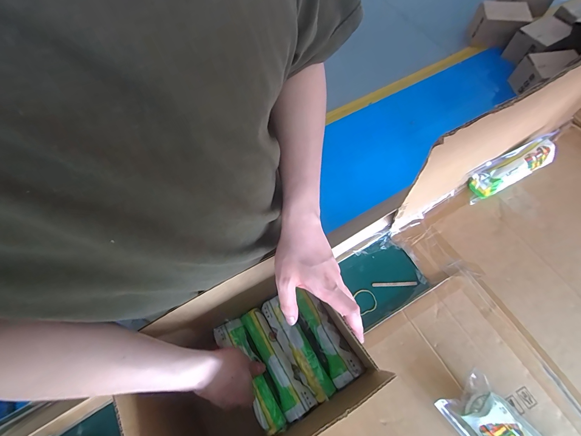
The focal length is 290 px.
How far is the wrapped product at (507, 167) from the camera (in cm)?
58.1
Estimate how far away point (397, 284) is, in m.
0.534
